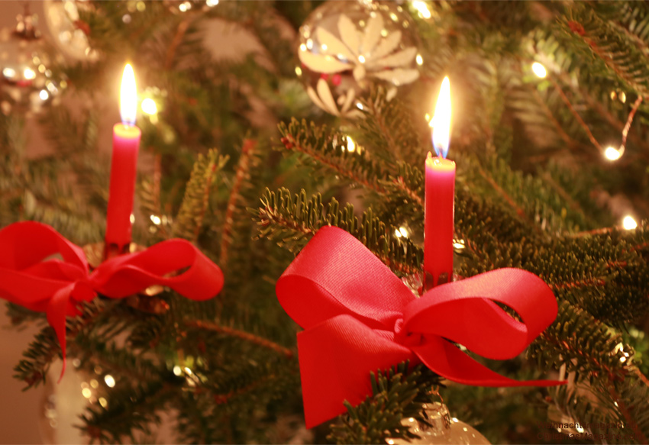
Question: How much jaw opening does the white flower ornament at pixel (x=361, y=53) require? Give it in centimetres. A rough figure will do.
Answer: 6 cm.

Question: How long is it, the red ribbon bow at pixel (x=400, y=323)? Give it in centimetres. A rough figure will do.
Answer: 10 cm.

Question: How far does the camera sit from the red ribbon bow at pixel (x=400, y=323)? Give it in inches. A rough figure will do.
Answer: 14 in.

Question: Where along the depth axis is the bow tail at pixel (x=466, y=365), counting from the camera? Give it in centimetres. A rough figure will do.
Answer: 36 cm.

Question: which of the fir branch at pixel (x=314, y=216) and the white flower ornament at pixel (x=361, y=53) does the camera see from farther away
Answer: The white flower ornament.

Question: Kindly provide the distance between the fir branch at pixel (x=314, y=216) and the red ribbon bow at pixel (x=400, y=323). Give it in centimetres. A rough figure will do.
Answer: 6 cm.

